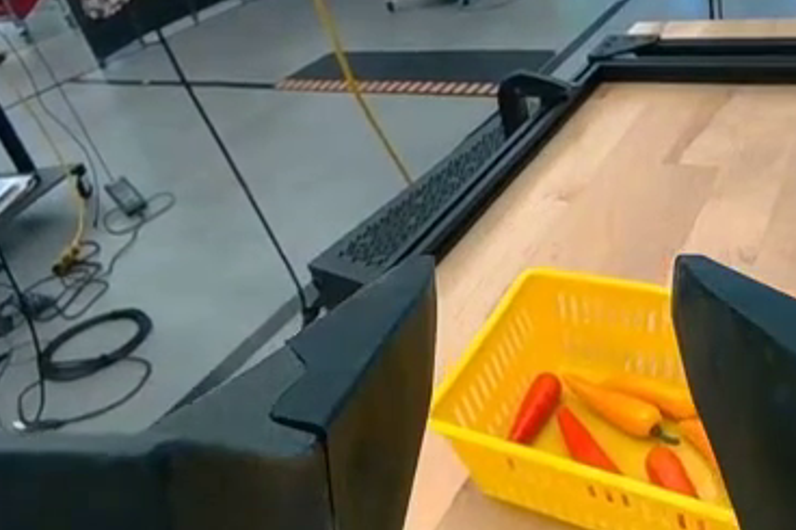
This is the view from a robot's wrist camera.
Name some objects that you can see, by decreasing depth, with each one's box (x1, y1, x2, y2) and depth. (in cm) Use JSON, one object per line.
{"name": "black floor mat", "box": [277, 50, 552, 95], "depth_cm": 326.3}
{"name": "red chili pepper", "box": [508, 372, 562, 443], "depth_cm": 35.1}
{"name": "red chili pepper", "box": [558, 407, 621, 474], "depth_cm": 32.1}
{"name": "red chili pepper", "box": [645, 446, 696, 498], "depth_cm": 30.8}

